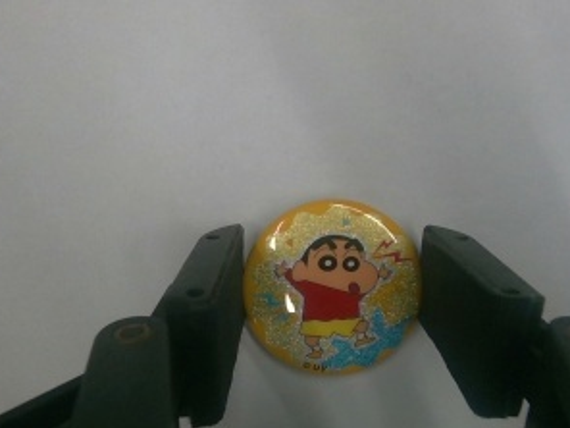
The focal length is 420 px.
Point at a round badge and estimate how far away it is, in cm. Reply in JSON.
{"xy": [334, 265], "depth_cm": 10.1}
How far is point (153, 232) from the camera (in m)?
0.107
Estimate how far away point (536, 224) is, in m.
0.108
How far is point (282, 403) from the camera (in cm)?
10.7
